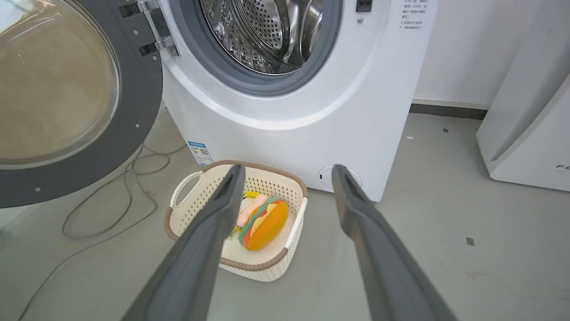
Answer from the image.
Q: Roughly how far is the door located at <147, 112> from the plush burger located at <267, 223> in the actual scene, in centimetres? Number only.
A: 37.8
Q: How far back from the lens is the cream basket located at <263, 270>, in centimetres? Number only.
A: 39.1
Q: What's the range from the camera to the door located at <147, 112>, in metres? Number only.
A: 0.500
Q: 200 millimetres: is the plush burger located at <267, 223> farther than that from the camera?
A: yes
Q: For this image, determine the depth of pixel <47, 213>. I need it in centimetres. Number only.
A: 76.1
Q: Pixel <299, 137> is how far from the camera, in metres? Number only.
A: 0.525
